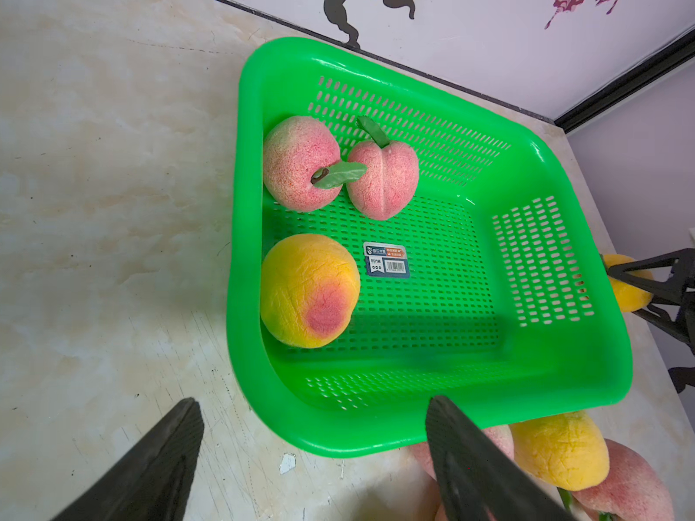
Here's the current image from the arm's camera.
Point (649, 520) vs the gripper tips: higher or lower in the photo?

lower

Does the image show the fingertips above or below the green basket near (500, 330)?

below

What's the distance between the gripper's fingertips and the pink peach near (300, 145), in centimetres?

approx. 17.4 cm

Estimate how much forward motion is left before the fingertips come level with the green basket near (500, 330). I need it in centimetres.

approx. 20.6 cm

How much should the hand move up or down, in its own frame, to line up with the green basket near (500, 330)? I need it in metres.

down 0.146 m

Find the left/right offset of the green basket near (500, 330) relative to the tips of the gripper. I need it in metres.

right 0.226 m

